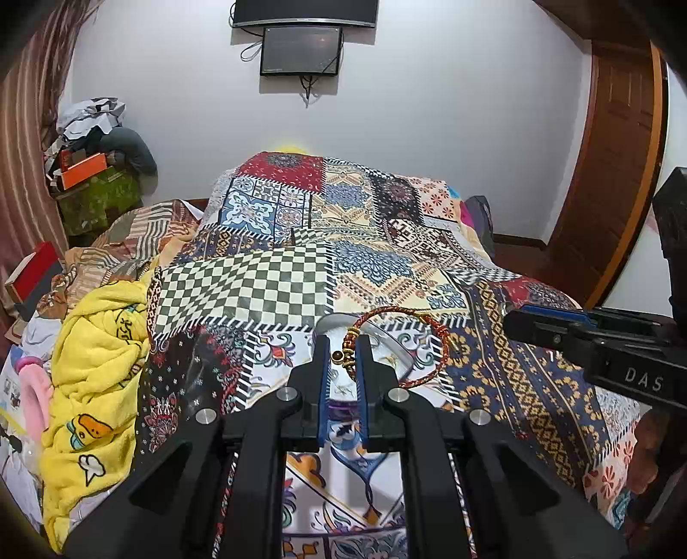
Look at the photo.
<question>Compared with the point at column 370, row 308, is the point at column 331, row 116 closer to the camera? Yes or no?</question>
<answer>no</answer>
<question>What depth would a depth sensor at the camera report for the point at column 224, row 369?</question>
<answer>approx. 22.9 cm</answer>
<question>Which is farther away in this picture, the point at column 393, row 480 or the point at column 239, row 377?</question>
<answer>the point at column 239, row 377</answer>
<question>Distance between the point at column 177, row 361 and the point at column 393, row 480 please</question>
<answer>approx. 24.9 cm</answer>
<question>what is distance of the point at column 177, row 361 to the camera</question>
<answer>approx. 24.2 cm</answer>
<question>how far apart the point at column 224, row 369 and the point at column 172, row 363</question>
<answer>approx. 8.0 cm</answer>
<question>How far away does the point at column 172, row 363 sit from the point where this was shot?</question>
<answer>approx. 24.3 cm</answer>
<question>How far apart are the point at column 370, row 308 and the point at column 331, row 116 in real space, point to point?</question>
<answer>approx. 129.7 cm</answer>
